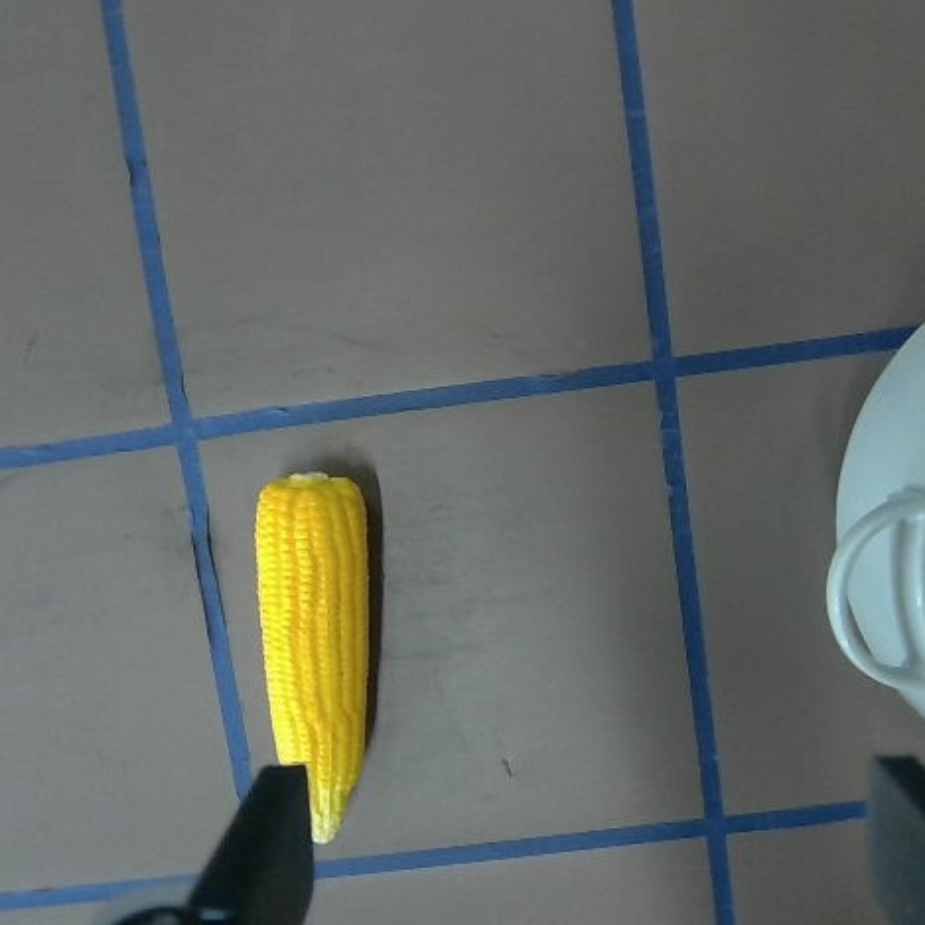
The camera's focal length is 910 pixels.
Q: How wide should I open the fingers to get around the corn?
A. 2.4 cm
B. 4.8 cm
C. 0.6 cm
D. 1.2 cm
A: B.
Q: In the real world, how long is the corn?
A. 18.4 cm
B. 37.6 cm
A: A.
